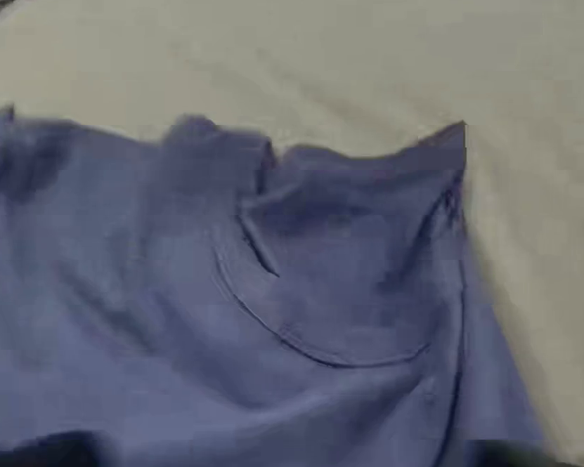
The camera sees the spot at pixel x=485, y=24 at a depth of 33.6 cm.
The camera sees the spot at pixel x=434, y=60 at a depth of 28.6 cm.
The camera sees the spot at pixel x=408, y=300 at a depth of 17.2 cm.
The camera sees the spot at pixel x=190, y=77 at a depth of 26.8 cm.
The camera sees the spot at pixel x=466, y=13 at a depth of 34.7 cm.
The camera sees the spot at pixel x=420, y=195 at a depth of 19.9 cm.
